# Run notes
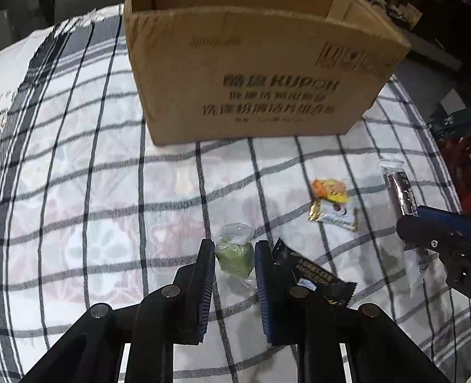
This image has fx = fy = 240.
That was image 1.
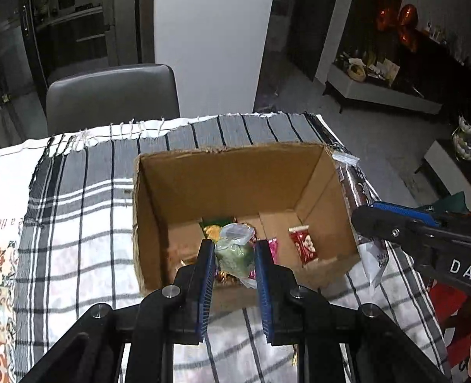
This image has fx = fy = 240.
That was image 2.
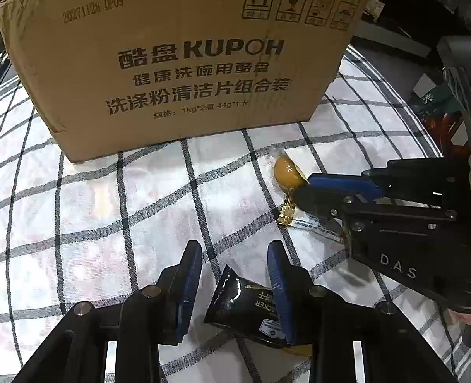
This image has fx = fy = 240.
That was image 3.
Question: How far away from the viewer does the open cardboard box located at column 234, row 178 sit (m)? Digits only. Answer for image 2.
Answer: 0.297

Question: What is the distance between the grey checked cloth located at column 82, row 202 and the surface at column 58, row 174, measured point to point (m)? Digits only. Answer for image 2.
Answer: 0.114

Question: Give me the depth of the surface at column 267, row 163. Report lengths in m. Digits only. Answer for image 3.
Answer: 0.199

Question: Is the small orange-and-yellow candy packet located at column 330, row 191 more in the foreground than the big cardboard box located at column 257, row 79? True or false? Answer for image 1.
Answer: False

